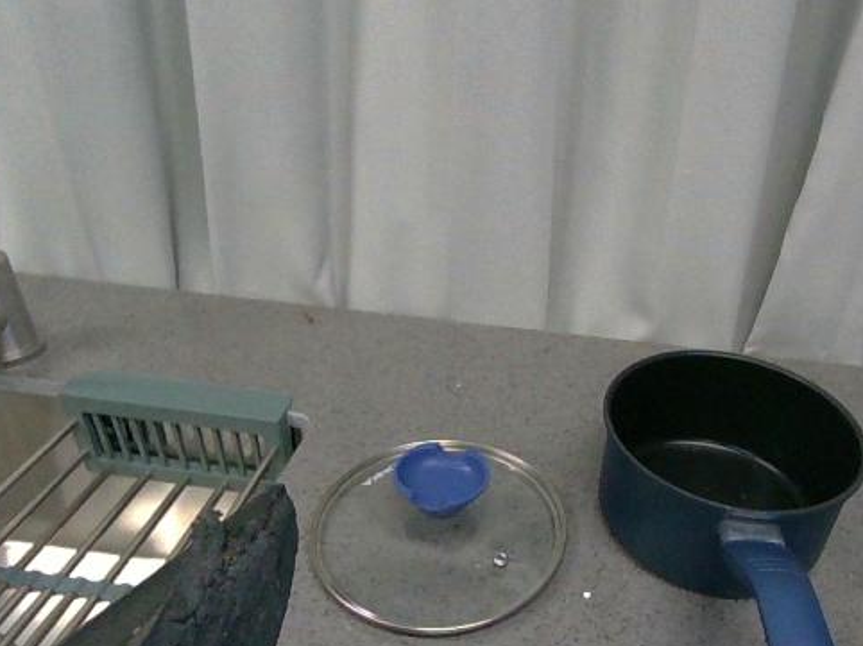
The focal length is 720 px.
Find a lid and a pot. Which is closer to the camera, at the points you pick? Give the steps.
Lid: at (448, 566), depth ≈ 45.6 cm
Pot: at (734, 464), depth ≈ 55.1 cm
Depths: 45.6 < 55.1
Answer: lid
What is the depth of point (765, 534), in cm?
38.8
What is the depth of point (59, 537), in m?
0.536
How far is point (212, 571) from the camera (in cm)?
7.8
